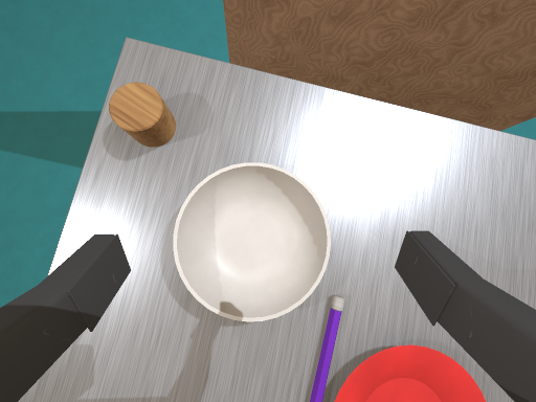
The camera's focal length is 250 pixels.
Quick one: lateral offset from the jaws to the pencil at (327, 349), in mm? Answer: right 54 millimeters
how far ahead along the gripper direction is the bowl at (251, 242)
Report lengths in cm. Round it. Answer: approximately 11 centimeters
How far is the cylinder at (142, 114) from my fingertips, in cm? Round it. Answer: approximately 17 centimeters
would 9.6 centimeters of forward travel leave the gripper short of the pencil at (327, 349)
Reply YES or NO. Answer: NO
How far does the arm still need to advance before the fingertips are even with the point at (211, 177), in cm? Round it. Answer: approximately 12 centimeters
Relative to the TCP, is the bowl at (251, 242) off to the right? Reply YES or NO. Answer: NO
